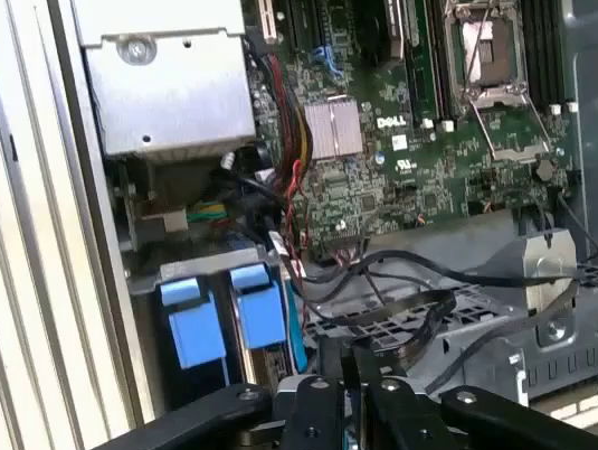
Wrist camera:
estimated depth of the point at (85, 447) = 34.4cm
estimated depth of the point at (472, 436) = 10.6cm
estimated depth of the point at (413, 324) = 33.2cm
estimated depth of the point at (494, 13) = 38.2cm
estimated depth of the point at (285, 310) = 21.3cm
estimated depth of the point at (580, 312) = 33.7cm
